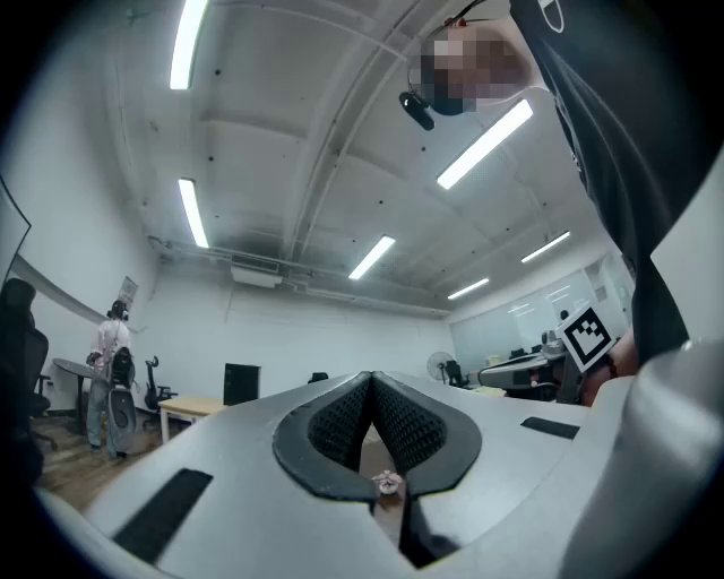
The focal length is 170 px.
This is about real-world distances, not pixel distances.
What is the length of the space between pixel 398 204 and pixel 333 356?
10.752 ft

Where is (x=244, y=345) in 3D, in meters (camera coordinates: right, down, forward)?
(-2.322, 1.060, 2.753)

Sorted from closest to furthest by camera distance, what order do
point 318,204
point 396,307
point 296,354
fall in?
1. point 318,204
2. point 296,354
3. point 396,307

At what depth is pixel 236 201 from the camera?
212.5cm

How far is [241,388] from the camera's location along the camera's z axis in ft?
4.72

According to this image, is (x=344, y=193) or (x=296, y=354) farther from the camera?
(x=296, y=354)

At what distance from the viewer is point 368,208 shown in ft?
9.16

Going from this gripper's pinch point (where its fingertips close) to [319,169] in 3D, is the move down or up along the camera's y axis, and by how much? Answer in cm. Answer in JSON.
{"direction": "up", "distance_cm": 157.0}

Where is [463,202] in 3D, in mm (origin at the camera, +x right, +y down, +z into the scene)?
(1767, -1609, 2750)

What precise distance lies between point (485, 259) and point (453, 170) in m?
3.81

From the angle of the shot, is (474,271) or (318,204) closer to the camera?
(318,204)

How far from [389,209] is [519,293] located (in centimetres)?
434.7

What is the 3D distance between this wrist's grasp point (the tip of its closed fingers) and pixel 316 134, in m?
2.31

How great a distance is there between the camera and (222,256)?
262.8cm

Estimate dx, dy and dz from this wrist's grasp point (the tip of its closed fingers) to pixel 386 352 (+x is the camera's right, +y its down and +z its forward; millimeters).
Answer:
(458, 1541, 4075)

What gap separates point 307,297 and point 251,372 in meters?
2.34

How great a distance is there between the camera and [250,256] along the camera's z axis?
2.53m

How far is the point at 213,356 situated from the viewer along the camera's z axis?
236.2 centimetres

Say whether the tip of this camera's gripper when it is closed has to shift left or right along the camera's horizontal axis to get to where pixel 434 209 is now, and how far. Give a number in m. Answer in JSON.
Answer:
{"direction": "right", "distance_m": 1.230}

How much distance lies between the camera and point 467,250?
4030 millimetres

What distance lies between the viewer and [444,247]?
3.88m

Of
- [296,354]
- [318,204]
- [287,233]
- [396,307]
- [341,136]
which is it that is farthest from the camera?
[396,307]

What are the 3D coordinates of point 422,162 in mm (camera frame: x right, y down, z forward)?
(784, -1833, 2075)

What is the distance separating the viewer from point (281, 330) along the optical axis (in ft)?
10.56

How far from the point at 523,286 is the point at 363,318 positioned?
180.31 inches

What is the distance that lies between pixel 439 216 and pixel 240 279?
13.507 feet

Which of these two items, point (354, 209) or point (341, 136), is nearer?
point (341, 136)
